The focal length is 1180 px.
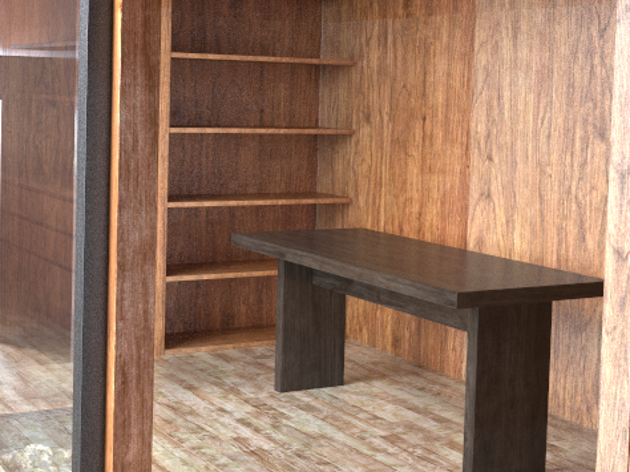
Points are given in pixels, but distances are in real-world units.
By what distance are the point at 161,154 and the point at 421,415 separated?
6.18 ft

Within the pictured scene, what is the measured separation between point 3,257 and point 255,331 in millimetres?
3077

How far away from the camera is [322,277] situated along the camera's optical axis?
5.32 metres

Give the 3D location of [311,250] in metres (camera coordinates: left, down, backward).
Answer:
(0.01, 0.06, -4.82)

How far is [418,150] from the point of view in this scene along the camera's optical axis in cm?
596

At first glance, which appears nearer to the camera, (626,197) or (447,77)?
(626,197)

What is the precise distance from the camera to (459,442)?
471 centimetres

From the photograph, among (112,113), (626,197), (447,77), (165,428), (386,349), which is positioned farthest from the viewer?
(386,349)

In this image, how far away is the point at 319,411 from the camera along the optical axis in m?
5.09

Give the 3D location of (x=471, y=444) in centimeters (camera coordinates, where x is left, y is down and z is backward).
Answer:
(-55, 73, -418)

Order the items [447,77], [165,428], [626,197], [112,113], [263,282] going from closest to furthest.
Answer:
[112,113] < [626,197] < [165,428] < [447,77] < [263,282]

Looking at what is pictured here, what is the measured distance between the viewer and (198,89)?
639cm

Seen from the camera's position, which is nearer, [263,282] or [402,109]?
[402,109]

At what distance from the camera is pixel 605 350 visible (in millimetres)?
3718

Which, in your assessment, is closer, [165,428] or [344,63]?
[165,428]

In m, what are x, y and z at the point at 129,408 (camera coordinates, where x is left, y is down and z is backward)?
(0.44, 0.41, -2.80)

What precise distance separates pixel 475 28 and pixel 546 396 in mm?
1974

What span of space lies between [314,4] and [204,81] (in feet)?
2.71

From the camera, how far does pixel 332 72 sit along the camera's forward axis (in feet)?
21.8

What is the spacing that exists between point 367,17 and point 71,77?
3507 millimetres

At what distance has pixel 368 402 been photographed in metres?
5.27

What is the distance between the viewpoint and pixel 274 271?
632cm

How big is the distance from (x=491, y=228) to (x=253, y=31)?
1900 mm
